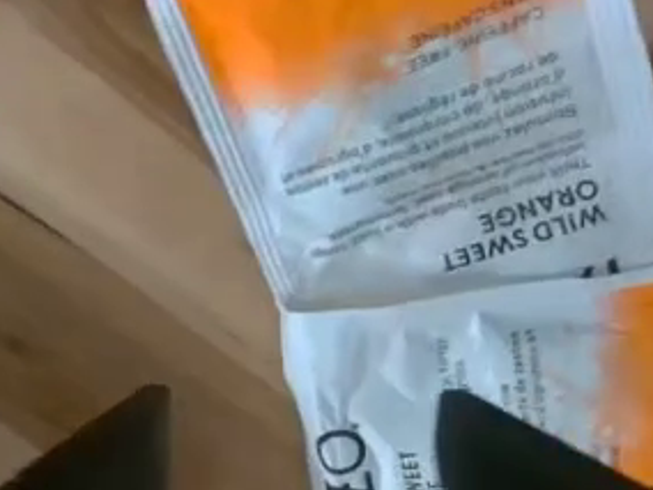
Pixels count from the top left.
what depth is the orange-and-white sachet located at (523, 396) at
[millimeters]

138 millimeters

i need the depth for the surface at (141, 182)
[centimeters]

12.8 centimeters

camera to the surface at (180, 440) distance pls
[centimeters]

14.6 centimeters

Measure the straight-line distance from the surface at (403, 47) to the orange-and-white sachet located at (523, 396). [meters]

0.065 meters

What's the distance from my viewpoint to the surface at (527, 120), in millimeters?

123 millimeters

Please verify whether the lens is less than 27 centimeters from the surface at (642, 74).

yes

